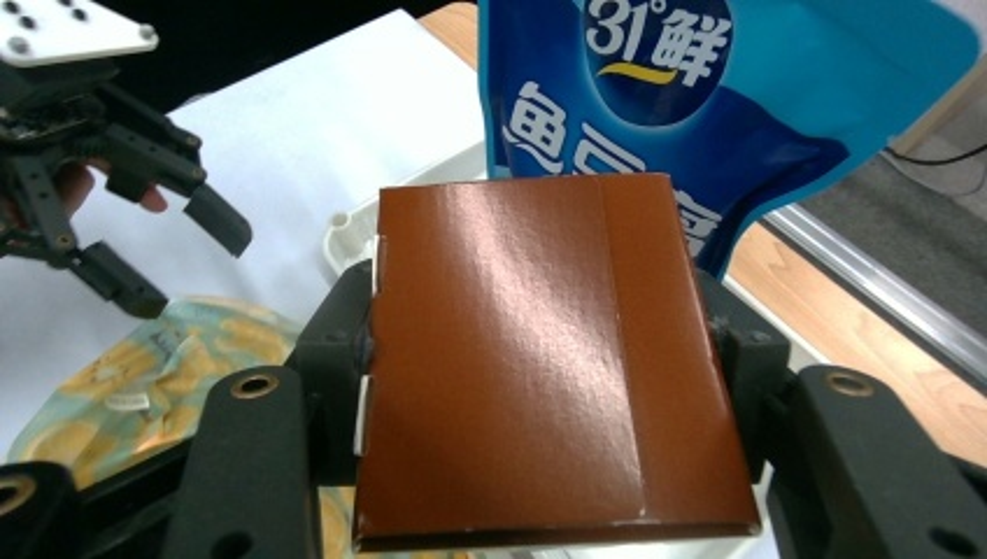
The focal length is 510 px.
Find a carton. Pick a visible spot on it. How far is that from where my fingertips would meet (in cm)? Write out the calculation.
Where the fingertips would meet: at (532, 308), depth: about 11.2 cm
Carton: at (531, 420), depth: about 7.2 cm
Forward = object depth - fingertip depth = 7.2 - 11.2 = -4.0 cm
Right of the fingertips: about -0.3 cm
Down from the fingertips: about 1.4 cm
Distance = sqrt(forward^2 + right^2 + down^2) = sqrt((-4.0)^2 + (-0.3)^2 + 1.4^2) = 4.2 cm
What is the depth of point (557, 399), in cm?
7.4
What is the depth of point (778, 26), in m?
0.16
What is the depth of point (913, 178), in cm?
127.9
